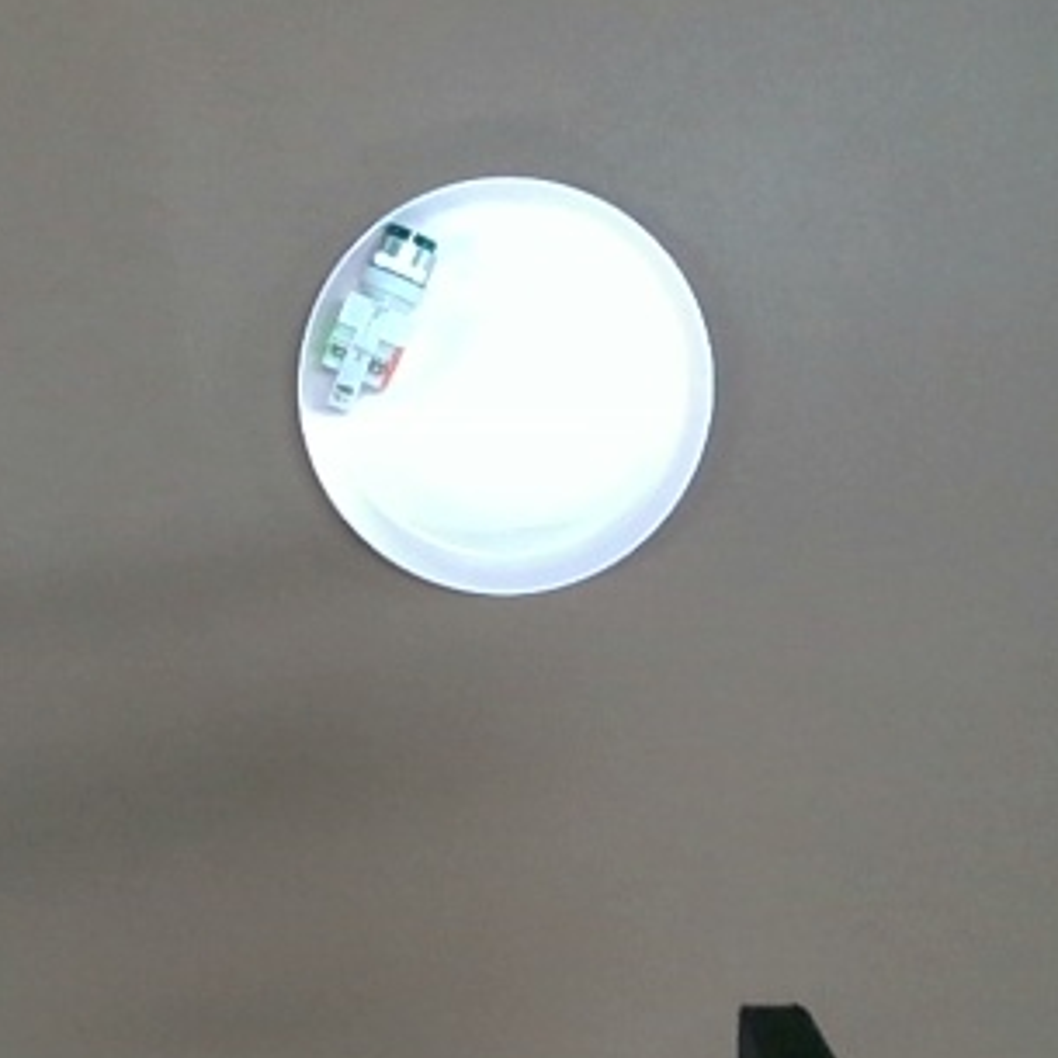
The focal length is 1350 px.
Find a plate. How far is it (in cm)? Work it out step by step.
Location: (535, 435)
Endpoints: (506, 178), (506, 591)
Size in pixels = 591 - 178 = 413 px
True size ≈ 18.4 cm
Depth = focal length · true size / size in pixels = 1350 · 18.4 / 413 = 60.1 cm
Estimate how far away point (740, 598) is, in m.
0.62
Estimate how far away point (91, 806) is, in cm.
64.4
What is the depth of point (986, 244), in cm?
59.9
